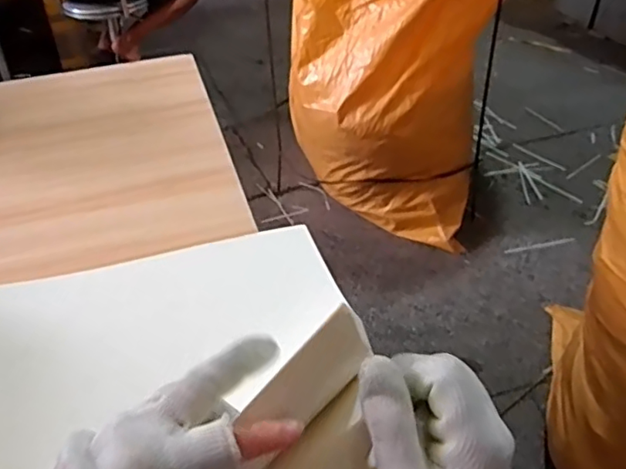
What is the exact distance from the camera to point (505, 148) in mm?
2390

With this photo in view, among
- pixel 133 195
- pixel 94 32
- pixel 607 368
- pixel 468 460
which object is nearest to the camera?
pixel 468 460

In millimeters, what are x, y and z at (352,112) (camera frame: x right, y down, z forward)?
(113, -368, 1735)

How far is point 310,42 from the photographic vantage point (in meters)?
1.766

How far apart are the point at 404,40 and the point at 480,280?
0.773 m

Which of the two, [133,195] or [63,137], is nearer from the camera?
[133,195]

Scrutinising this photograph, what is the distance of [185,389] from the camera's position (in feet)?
0.993

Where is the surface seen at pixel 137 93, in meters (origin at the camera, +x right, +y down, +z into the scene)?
(-0.357, -0.286, 1.132)

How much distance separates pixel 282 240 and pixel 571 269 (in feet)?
5.382

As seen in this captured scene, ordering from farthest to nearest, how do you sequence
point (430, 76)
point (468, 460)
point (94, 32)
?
1. point (94, 32)
2. point (430, 76)
3. point (468, 460)

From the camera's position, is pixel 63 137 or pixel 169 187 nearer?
pixel 169 187

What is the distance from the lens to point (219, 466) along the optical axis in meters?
0.276

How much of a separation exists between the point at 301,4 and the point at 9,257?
127.0 centimetres

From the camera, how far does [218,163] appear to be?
0.932 m

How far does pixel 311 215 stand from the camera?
2.046 m

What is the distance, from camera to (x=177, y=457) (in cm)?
27.3

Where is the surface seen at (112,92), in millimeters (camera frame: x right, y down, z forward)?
(-414, -291, 1141)

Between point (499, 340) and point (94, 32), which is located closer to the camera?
point (499, 340)

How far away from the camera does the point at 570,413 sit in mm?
1238

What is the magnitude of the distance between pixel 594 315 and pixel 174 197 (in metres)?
0.879

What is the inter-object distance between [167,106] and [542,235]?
144.1 centimetres

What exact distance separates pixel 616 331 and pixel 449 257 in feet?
2.426

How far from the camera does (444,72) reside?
1.728 m
